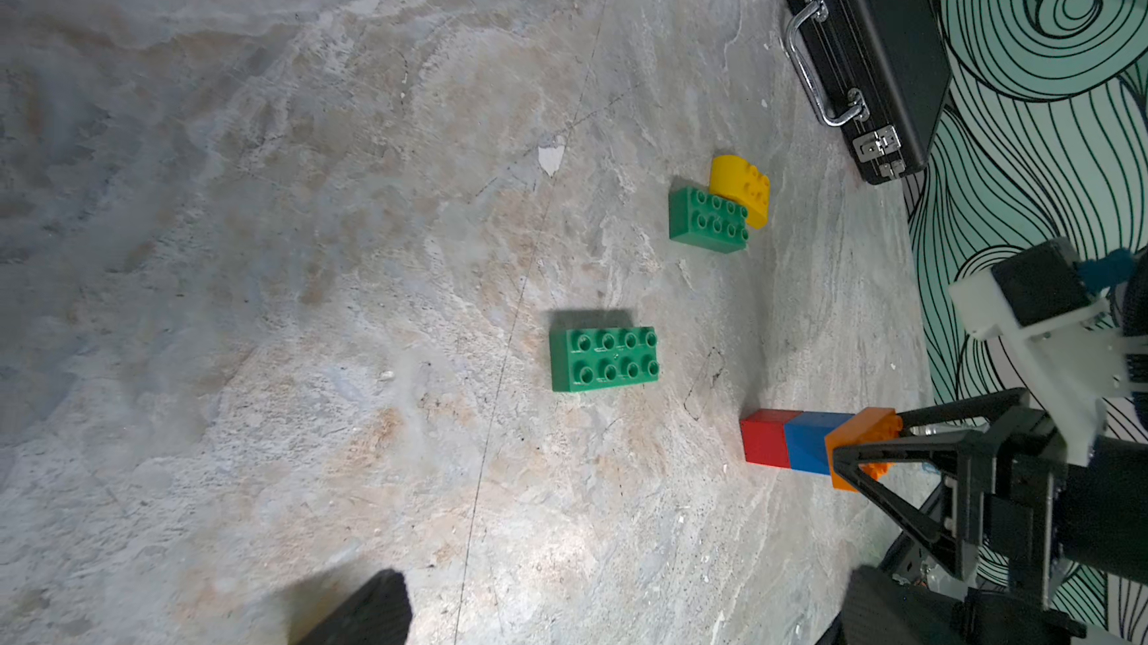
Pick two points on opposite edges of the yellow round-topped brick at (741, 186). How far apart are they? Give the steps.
True size ≈ 5.8 cm
Opposite edges: (713, 162), (768, 210)
Apparent size = sqrt((768 - 713)^2 + (210 - 162)^2) = 73 px
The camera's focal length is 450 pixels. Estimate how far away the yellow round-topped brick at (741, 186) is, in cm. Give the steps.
Distance from the camera = focal length * true size / apparent size = 450 * 5.8 / 73 = 35.8 cm
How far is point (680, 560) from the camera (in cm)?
30.2
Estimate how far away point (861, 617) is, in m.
0.087
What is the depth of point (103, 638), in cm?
14.2
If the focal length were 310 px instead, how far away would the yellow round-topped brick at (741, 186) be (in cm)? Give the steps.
Distance from the camera = focal length * true size / apparent size = 310 * 5.8 / 73 = 24.6 cm
